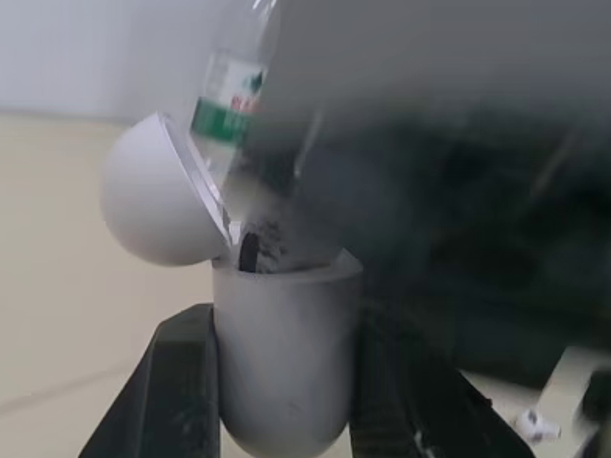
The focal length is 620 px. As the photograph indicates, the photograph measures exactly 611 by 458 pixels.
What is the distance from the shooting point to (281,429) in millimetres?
80

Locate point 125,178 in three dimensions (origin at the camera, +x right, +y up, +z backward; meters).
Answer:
(-0.023, 0.006, -0.076)

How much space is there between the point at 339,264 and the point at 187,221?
0.021 meters

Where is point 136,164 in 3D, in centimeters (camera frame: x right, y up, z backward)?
(-2.1, 0.8, -7.5)

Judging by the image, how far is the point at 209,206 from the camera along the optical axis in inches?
3.01

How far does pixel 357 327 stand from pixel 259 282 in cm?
1.6

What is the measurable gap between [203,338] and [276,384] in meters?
0.011

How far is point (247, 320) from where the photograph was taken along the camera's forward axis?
0.078 metres

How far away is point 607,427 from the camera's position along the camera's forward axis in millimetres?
91

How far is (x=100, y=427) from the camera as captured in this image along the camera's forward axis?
0.066 metres

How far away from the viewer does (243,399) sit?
81 millimetres

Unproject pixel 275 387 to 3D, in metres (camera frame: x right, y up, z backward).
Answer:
(-0.004, -0.021, -0.079)

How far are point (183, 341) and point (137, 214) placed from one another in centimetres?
1.8

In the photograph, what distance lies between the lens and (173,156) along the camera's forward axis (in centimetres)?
7.5

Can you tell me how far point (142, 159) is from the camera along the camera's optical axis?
7.5 cm

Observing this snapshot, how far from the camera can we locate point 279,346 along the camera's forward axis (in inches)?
3.07
